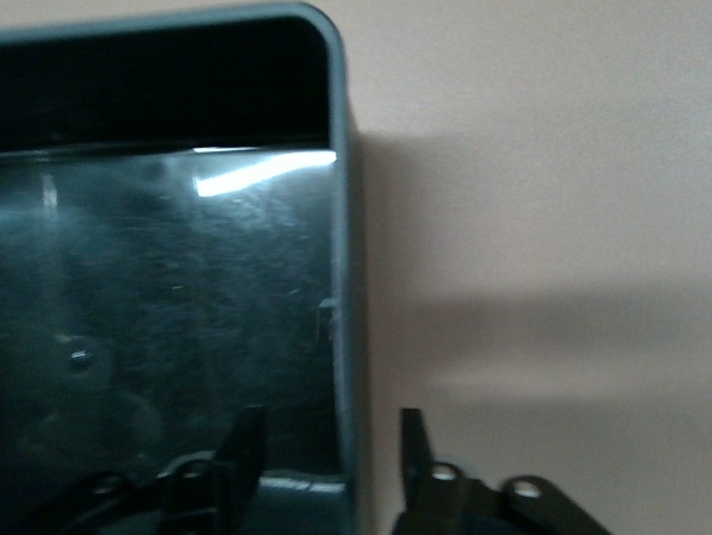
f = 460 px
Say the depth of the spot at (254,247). 24 cm
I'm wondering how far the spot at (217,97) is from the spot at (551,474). 23 cm
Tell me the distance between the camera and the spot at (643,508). 21 cm
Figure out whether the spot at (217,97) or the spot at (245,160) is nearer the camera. the spot at (217,97)
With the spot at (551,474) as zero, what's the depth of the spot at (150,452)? 4 cm
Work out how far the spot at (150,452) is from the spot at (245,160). 17 cm
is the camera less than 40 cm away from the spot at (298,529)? yep
